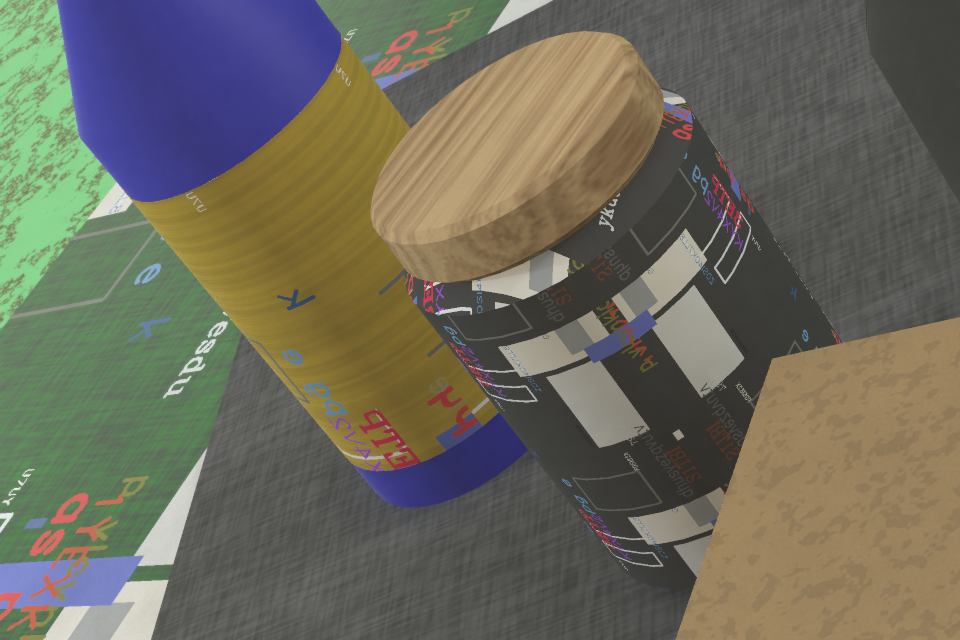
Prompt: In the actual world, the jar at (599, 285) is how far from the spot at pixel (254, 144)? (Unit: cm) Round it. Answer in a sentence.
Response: My estimate is 12 centimetres.

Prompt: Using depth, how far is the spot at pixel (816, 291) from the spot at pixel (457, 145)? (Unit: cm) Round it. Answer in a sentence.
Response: The distance is about 14 centimetres.

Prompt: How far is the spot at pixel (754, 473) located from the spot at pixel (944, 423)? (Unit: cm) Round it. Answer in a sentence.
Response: The distance is about 4 centimetres.

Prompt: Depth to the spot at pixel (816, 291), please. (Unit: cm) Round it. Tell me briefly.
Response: Roughly 57 centimetres.

